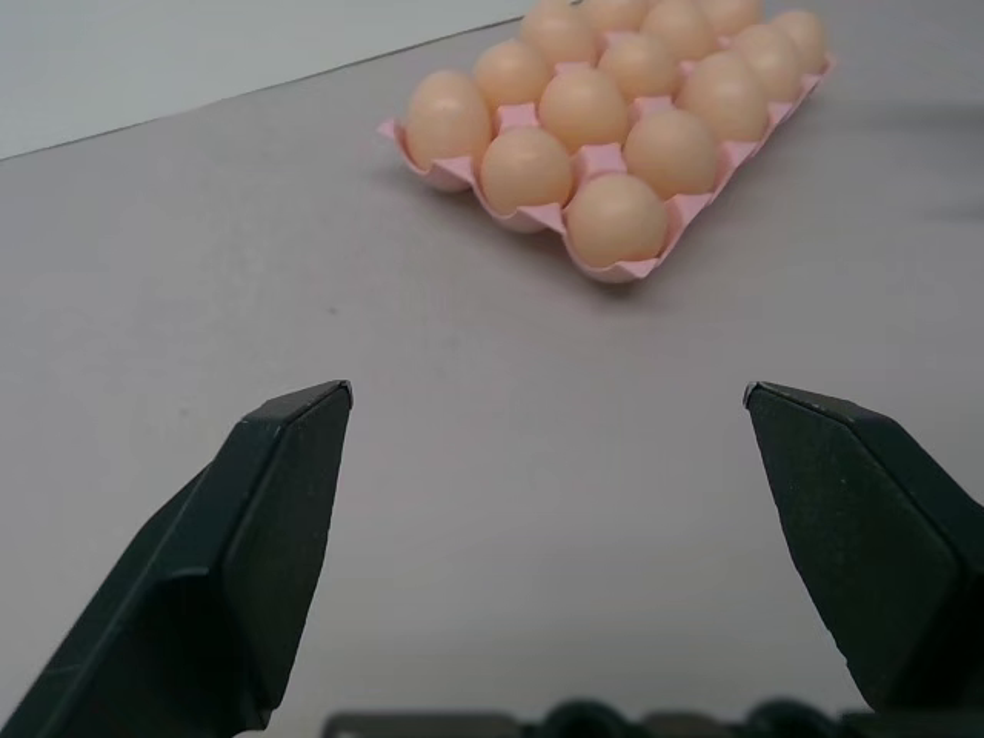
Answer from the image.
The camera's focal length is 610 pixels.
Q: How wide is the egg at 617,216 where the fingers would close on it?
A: 3.7 centimetres, roughly.
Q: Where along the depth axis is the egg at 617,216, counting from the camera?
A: I'd estimate 22.5 centimetres.
